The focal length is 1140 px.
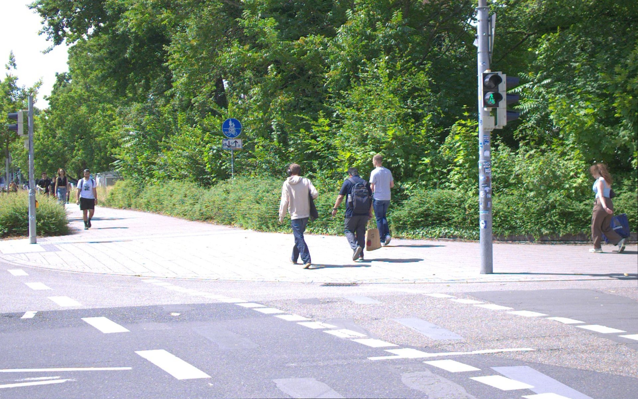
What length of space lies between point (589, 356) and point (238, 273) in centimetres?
989

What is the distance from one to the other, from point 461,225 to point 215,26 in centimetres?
1259

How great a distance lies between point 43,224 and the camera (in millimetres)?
27026

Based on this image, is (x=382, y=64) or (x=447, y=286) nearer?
(x=447, y=286)

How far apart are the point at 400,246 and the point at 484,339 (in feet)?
40.5

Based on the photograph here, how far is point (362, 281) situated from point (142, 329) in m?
6.65

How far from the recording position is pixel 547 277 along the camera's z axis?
1751cm

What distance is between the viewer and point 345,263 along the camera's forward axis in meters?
19.8

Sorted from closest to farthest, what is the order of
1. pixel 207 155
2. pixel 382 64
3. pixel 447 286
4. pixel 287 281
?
1. pixel 447 286
2. pixel 287 281
3. pixel 382 64
4. pixel 207 155

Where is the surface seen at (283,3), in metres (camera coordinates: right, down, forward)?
(-0.88, -5.05, 30.09)

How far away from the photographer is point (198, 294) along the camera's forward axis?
1520 cm

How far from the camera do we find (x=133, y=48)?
169 ft

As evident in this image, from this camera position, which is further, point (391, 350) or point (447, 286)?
point (447, 286)

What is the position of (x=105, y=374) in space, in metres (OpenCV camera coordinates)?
(-1.60, 1.35, 8.62)

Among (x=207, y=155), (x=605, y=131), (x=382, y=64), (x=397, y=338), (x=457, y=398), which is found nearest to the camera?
(x=457, y=398)

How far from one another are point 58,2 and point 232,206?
73.1ft

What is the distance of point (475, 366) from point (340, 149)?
65.4 feet

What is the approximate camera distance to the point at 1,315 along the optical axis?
42.4 ft

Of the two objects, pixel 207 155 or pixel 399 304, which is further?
pixel 207 155

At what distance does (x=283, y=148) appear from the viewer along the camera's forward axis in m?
30.9

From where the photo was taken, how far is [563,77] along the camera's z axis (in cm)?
2806

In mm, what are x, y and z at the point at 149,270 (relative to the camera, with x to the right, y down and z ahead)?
(-2883, 1278, 19603)

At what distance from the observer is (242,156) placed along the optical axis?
36396 millimetres
